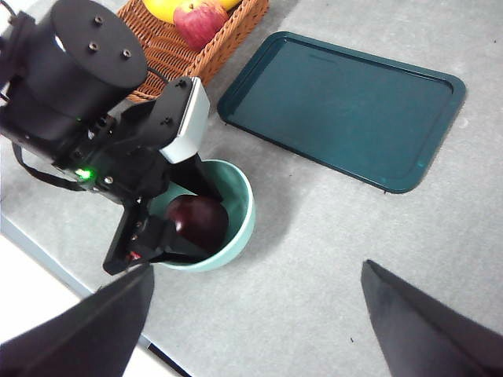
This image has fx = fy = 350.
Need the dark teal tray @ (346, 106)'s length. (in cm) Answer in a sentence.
At its longest, the dark teal tray @ (346, 106) measures roughly 27.5 centimetres.
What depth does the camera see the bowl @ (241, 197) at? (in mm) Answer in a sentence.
Seen from the camera, the bowl @ (241, 197) lies at a depth of 369 millimetres.
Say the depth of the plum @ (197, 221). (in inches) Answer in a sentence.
The camera is separated from the plum @ (197, 221) by 12.8 inches.
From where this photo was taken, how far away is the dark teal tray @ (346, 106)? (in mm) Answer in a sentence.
Relative to the camera, the dark teal tray @ (346, 106) sits at a depth of 431 millimetres.
